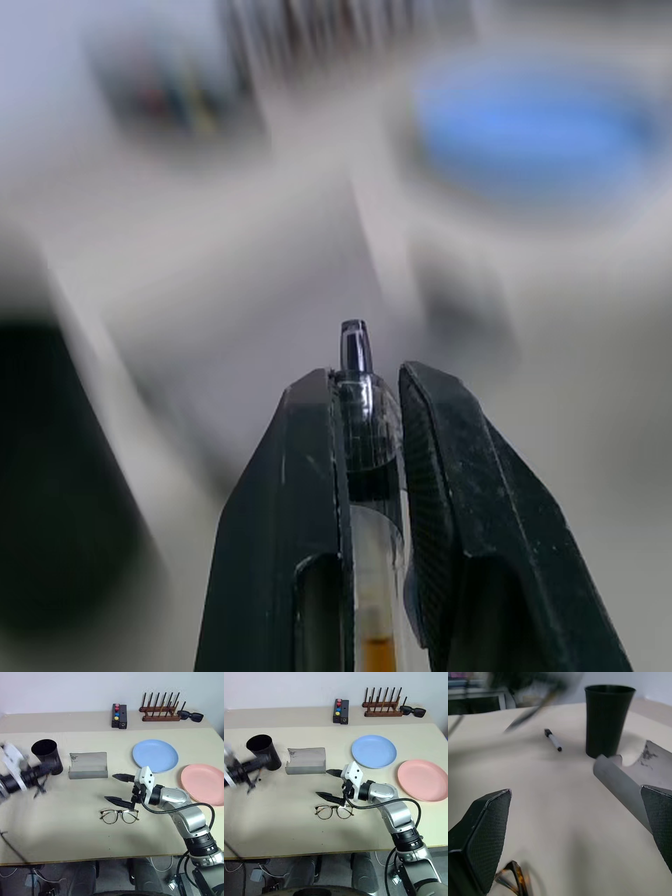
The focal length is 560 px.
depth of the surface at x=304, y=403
8.3 cm
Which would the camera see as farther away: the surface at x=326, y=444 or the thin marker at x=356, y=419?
The thin marker at x=356, y=419
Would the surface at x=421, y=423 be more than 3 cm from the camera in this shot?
Yes
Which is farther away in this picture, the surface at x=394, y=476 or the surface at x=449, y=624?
The surface at x=394, y=476
